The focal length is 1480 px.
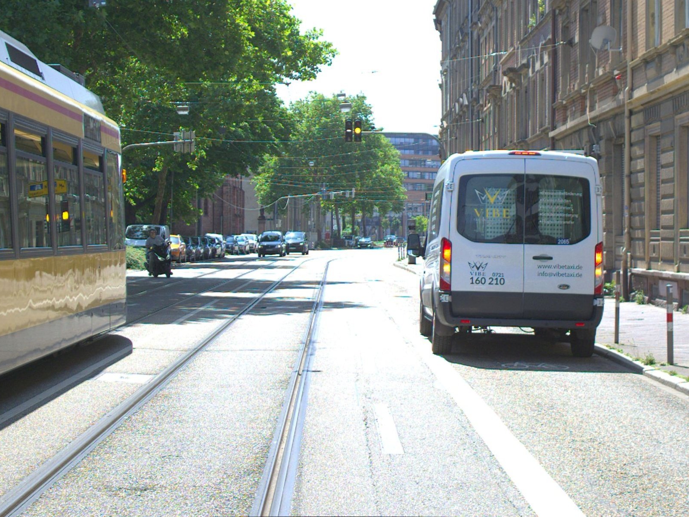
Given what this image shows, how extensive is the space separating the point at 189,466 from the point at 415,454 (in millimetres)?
1590

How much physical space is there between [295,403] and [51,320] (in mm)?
2535

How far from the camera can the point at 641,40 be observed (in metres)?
31.3

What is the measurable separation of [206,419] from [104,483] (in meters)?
3.15

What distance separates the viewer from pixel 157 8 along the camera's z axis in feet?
122

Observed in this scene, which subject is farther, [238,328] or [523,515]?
[238,328]

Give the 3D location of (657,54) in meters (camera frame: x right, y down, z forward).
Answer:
(6.35, -4.11, 29.97)

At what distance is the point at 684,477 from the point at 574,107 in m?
32.4

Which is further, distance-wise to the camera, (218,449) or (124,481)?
(218,449)

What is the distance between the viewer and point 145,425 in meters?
11.8

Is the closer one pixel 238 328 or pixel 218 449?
pixel 218 449

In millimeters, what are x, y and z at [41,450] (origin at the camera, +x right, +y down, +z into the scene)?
(-2124, 1330, 10307)

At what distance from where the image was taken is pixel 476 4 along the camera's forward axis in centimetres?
7151

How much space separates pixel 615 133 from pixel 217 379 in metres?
21.1

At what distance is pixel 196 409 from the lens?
1290cm

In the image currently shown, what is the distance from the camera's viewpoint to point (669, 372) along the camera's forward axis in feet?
53.7

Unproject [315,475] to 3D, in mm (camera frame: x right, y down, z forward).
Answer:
(-188, 1378, 9433)

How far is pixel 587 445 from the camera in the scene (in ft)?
35.8

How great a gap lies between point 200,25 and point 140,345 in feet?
78.9

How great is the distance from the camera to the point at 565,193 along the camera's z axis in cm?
1764

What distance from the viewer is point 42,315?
1357cm

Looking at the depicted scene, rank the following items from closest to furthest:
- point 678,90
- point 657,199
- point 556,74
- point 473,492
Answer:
1. point 473,492
2. point 678,90
3. point 657,199
4. point 556,74

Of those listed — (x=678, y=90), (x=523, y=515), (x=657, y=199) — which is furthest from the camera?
(x=657, y=199)
